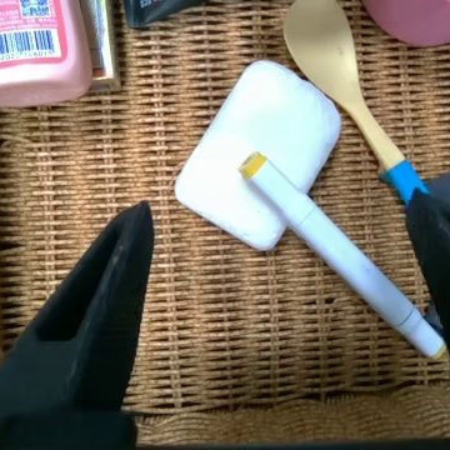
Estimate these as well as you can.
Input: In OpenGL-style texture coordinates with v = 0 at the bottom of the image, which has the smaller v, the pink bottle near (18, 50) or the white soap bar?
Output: The white soap bar
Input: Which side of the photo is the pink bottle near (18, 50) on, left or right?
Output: Left
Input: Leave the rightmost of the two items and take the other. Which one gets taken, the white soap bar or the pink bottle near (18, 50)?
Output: The pink bottle
